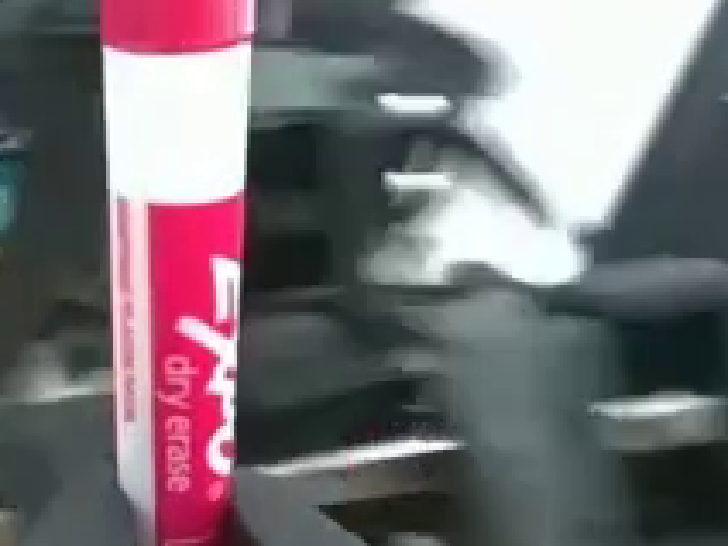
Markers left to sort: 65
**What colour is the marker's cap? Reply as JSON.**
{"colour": "pinkish red"}

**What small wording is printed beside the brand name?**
The words "dry erase" are printed there.

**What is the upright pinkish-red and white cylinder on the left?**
It is an Expo marker.

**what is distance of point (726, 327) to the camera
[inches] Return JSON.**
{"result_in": 9.4}

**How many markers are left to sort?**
65 markers

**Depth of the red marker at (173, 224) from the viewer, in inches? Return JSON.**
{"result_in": 3.4}

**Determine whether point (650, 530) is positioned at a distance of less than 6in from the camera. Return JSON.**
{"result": false}

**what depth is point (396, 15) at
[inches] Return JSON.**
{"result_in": 11.4}

